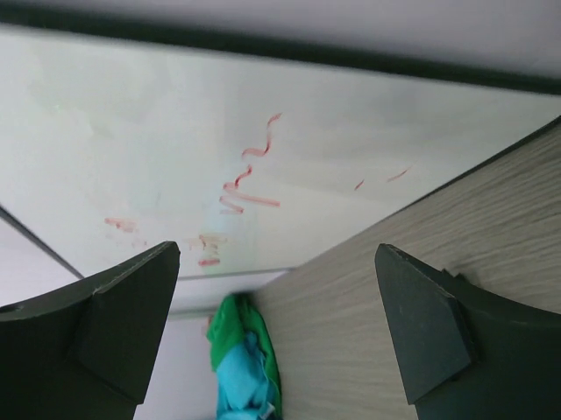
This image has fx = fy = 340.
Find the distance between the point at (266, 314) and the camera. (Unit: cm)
roughly 62.9 cm

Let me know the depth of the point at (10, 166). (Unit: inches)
roughly 6.3 in

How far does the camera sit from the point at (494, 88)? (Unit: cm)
roughly 15.3 cm

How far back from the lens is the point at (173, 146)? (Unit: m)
roughly 0.164 m

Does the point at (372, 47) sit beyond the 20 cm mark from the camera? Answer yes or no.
no

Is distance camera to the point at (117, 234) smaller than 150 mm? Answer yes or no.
no

